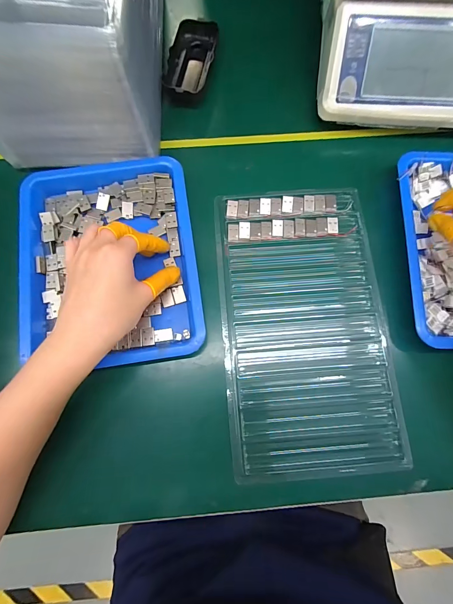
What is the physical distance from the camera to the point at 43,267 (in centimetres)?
30.9

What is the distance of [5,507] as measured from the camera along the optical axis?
25.0cm

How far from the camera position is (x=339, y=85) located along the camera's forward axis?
0.33 m

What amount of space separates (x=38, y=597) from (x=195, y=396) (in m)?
1.11

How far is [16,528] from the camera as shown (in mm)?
266

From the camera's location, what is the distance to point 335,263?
0.33m

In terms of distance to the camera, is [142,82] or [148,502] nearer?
[148,502]

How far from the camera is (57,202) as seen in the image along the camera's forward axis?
335mm

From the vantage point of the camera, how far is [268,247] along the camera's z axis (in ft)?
1.08

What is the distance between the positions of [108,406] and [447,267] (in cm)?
37.4

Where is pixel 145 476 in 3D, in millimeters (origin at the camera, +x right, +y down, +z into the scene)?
(-77, 166, 286)

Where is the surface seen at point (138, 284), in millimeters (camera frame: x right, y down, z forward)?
(-76, -15, 261)

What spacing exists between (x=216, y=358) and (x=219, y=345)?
0.044 ft

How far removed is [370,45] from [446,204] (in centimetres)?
18.4

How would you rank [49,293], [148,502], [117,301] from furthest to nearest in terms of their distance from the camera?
[49,293]
[148,502]
[117,301]

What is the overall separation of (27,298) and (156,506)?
0.764 ft

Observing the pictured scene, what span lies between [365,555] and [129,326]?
40.9 cm

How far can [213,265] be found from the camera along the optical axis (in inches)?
13.01

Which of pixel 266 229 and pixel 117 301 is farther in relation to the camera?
pixel 266 229

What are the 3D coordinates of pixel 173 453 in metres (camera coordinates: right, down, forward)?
(-0.052, 0.148, 0.293)

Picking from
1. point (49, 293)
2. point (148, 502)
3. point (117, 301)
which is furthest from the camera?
point (49, 293)

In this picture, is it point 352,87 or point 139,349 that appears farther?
point 352,87

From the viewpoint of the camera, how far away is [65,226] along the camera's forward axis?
32.2cm
